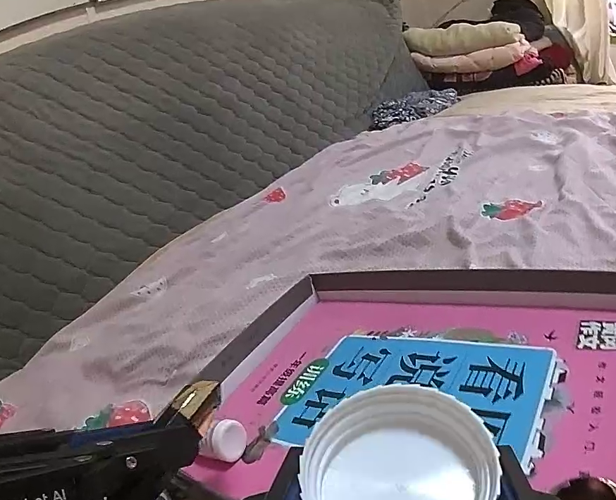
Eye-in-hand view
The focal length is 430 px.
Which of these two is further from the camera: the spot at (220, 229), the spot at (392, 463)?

spot at (220, 229)

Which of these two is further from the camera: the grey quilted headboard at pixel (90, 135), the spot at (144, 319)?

grey quilted headboard at pixel (90, 135)

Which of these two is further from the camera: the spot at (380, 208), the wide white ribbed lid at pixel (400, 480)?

spot at (380, 208)

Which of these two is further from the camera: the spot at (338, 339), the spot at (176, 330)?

spot at (176, 330)

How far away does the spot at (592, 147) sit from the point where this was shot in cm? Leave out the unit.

55.9

